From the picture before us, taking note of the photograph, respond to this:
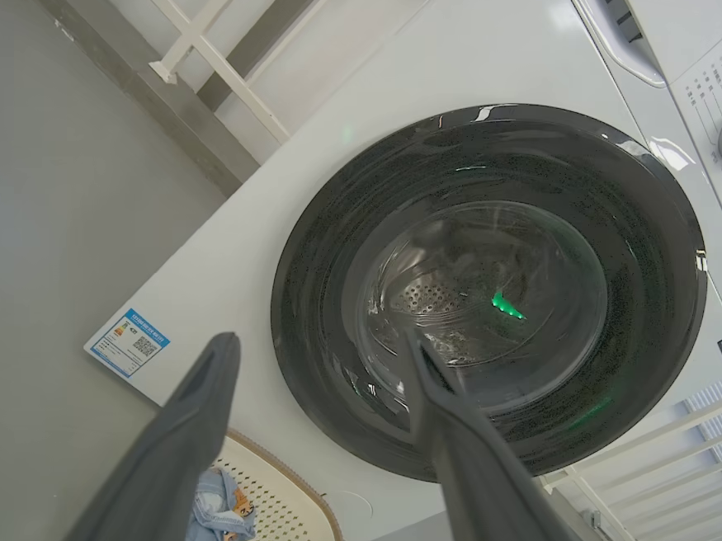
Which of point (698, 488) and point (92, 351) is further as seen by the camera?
point (698, 488)

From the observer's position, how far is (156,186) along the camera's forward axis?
882 millimetres

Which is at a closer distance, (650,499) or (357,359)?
(357,359)

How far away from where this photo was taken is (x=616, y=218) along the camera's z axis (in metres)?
0.409

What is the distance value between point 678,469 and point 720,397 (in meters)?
0.366

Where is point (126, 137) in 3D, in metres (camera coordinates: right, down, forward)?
(-0.547, -0.311, 0.913)

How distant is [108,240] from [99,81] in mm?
530

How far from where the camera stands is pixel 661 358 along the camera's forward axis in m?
0.457

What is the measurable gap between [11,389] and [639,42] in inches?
28.89

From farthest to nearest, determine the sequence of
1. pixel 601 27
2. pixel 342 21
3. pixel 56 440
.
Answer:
pixel 342 21, pixel 56 440, pixel 601 27

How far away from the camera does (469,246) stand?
47.4 centimetres

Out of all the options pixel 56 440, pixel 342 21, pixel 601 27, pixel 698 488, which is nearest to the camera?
pixel 601 27

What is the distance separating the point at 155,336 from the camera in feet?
1.649

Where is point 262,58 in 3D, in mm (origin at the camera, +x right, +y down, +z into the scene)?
(-239, -513, 976)

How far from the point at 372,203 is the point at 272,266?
5.28 inches

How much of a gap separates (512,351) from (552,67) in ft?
1.104

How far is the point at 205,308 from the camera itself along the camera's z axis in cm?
48.1

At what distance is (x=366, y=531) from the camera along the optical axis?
0.698 meters

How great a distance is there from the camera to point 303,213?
0.410 metres

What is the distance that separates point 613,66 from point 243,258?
39.5 centimetres

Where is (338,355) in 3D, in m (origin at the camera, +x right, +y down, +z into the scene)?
(-0.028, 0.100, 0.485)

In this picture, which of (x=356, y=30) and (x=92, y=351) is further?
(x=356, y=30)

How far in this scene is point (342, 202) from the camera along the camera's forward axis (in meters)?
0.396
